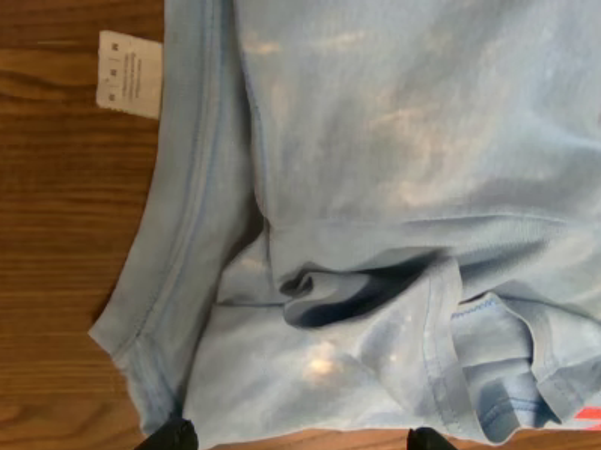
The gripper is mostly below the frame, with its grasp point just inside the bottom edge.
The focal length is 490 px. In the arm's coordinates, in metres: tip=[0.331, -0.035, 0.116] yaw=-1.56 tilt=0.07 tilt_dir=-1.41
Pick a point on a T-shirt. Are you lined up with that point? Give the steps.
T-shirt: pixel (458, 249)
Going straight down, the gripper lands at: (284, 234)
Offset right in the picture ≈ 0.074 m
Offset up in the picture ≈ -0.009 m
Picture right, in the arm's axes = (cos(yaw), sin(yaw)) = (cos(-1.56), sin(-1.56)) = (0.011, -1.000)
Picture up, in the arm's axes = (-sin(yaw), cos(yaw)) = (1.000, 0.011)
Move = offset right × picture right + offset up × picture up = 0.074 × (0.011, -1.000) + (-0.009) × (1.000, 0.011) = (-0.008, -0.074) m
Target = tip + move = (0.331, -0.035) + (-0.008, -0.074) = (0.323, -0.109) m
Length of the move = √((-0.008)² + (-0.074)²) = 0.074 m
Lined up (within 0.02 m)? 0.074 ≥ 0.02, so no
